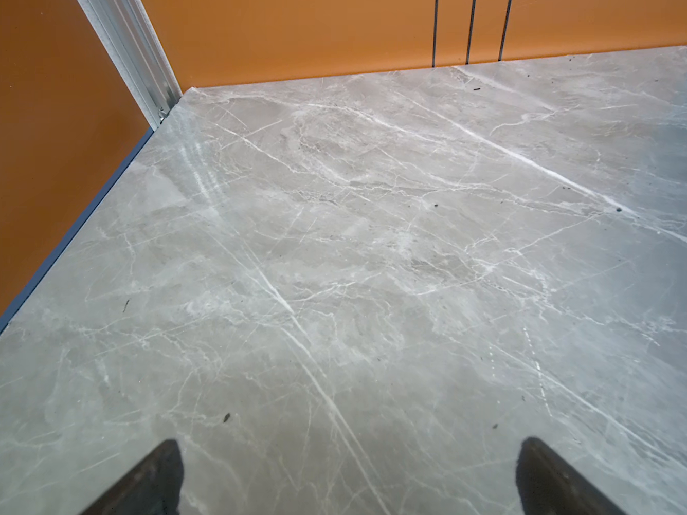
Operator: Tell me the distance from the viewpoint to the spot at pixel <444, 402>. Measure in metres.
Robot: 0.159 metres.
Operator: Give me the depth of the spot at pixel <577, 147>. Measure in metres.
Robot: Estimated at 0.256 metres.
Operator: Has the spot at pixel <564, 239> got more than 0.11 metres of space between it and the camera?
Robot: yes
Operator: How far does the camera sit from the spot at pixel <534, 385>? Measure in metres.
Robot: Estimated at 0.157 metres.
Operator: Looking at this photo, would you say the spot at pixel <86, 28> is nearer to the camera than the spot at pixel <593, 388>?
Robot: no
